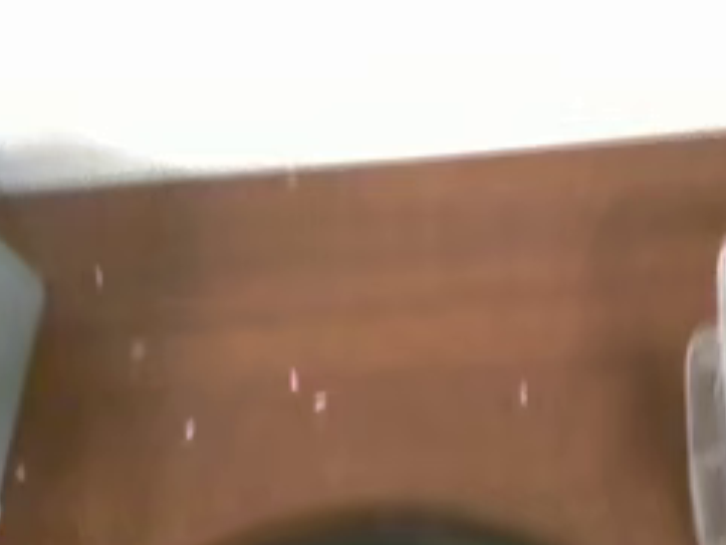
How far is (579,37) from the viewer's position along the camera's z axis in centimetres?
53.5

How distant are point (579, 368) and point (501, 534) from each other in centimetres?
10.0

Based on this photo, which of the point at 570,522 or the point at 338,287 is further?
the point at 338,287

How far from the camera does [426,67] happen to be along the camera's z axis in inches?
22.32

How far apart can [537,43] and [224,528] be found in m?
0.31

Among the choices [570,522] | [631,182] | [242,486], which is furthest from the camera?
[631,182]

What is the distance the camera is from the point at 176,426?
1.864 ft

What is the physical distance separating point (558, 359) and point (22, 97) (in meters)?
0.35

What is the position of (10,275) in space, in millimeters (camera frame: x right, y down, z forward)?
(-198, 1, 612)

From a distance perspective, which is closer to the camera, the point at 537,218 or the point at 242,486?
the point at 242,486

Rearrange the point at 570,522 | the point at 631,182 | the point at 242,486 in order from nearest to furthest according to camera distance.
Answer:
the point at 570,522 → the point at 242,486 → the point at 631,182

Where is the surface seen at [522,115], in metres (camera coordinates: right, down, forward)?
(0.099, -0.096, 0.593)

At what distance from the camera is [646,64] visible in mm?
549

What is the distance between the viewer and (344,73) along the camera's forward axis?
575 mm

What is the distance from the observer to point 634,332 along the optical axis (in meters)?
0.53

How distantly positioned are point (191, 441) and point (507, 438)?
0.17 m

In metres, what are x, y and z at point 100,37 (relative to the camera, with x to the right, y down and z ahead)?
(-0.139, -0.129, 0.567)

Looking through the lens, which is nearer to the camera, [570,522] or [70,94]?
[570,522]

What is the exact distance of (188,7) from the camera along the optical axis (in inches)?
21.34

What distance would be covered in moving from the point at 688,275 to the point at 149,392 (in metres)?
0.31

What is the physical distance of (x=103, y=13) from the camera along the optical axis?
21.72 inches

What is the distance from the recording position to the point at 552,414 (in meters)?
0.52

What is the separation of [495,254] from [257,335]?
14.6cm
